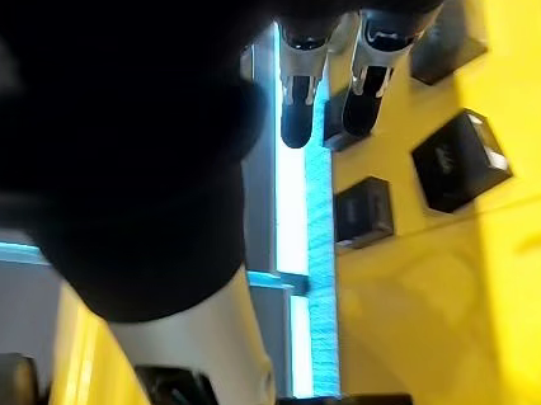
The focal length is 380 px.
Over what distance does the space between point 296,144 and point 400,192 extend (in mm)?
462

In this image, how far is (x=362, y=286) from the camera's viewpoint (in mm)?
637

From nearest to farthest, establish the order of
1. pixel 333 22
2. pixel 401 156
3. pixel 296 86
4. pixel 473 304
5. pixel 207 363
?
pixel 207 363 → pixel 333 22 → pixel 296 86 → pixel 473 304 → pixel 401 156

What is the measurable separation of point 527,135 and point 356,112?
396mm

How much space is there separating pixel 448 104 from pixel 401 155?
0.326ft

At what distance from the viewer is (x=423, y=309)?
525mm

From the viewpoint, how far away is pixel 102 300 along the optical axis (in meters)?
0.075

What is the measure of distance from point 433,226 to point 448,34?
0.277 meters

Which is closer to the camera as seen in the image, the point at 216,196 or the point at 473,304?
the point at 216,196

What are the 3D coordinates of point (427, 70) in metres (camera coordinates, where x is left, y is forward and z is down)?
(-0.234, 0.577, -0.197)

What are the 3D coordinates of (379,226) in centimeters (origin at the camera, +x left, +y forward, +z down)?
(-17.0, 60.1, 3.8)

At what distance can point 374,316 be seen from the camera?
0.601 m

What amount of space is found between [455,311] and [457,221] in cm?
11.5

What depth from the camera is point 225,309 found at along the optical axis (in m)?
0.084

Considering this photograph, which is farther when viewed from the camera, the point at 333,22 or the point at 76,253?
the point at 333,22

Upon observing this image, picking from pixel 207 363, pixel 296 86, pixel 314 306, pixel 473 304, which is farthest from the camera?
pixel 314 306

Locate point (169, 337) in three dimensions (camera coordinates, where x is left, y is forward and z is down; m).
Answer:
(0.021, 0.081, 0.028)

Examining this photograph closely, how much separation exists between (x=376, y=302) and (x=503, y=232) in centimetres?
21.8

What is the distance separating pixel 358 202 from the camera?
2.083 feet

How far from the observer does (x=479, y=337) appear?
45.4 centimetres

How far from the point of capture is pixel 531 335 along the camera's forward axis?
40.9 cm

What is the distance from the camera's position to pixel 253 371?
0.101 meters
